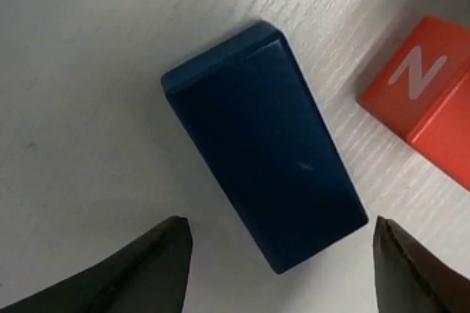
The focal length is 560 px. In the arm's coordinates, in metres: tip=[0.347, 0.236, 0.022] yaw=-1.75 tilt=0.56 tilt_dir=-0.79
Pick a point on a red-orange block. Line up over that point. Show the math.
Red-orange block: at (435, 96)
Spot straight below the gripper: (280, 231)
Gap right in the picture ≈ 0.031 m
Gap up in the picture ≈ 0.040 m
Picture right, in the arm's axes = (cos(yaw), sin(yaw)) = (cos(-1.75), sin(-1.75)) = (-0.178, -0.984)
Picture up, in the arm's axes = (-sin(yaw), cos(yaw)) = (0.984, -0.178)
Move = gap right × picture right + gap up × picture up = 0.031 × (-0.178, -0.984) + 0.040 × (0.984, -0.178) = (0.034, -0.038) m
Target = tip + move = (0.347, 0.236) + (0.034, -0.038) = (0.381, 0.198) m
Length of the move = √(0.034² + (-0.038)²) = 0.051 m
Lined up to begin with (within 0.02 m)? 0.051 ≥ 0.02, so no
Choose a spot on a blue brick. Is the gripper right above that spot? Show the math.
Blue brick: at (241, 100)
Spot straight below the gripper: (280, 231)
Gap right in the picture ≈ -0.010 m
Gap up in the picture ≈ 0.039 m
Picture right, in the arm's axes = (cos(yaw), sin(yaw)) = (cos(-1.75), sin(-1.75)) = (-0.178, -0.984)
Picture up, in the arm's axes = (-sin(yaw), cos(yaw)) = (0.984, -0.178)
Move = gap right × picture right + gap up × picture up = -0.010 × (-0.178, -0.984) + 0.039 × (0.984, -0.178) = (0.040, 0.003) m
Target = tip + move = (0.347, 0.236) + (0.040, 0.003) = (0.387, 0.239) m
Length of the move = √(0.040² + 0.003²) = 0.040 m
Lined up (within 0.02 m)? 0.040 ≥ 0.02, so no
